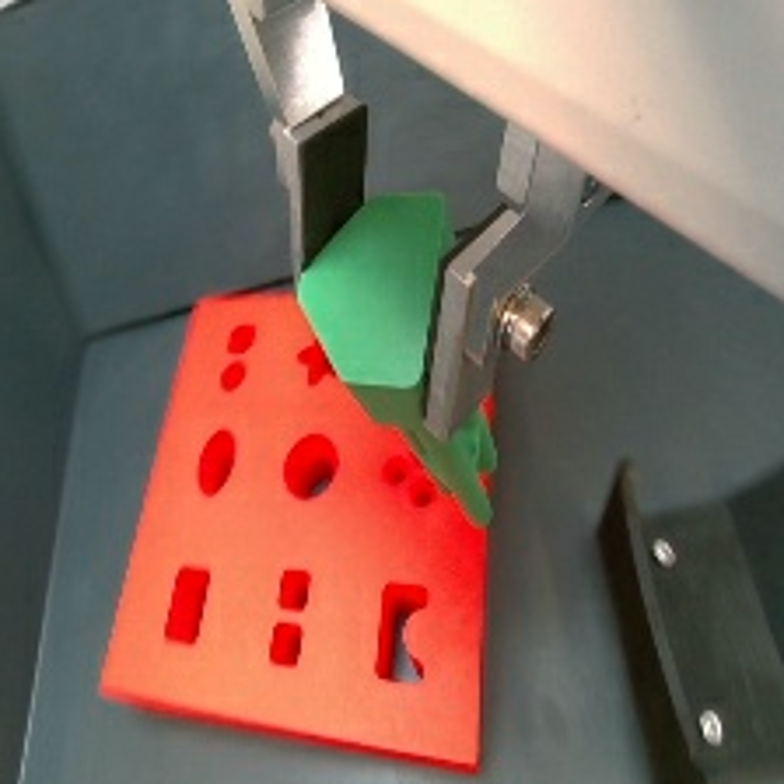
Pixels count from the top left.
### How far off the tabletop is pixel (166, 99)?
Pixel (166, 99) is 102 mm above the tabletop.

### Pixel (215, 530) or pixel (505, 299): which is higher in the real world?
Of pixel (215, 530) and pixel (505, 299), pixel (505, 299) is higher.

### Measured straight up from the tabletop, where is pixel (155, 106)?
Measured up from the tabletop, pixel (155, 106) is at 101 mm.

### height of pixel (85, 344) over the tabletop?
Relative to the tabletop, the height of pixel (85, 344) is 0 mm.

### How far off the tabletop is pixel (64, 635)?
Relative to the tabletop, the height of pixel (64, 635) is 0 mm.

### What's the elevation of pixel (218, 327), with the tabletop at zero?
Measured up from the tabletop, pixel (218, 327) is at 48 mm.

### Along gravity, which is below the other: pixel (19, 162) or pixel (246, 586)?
The one that's lower is pixel (246, 586).

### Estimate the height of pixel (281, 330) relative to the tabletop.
Pixel (281, 330) is 49 mm above the tabletop.

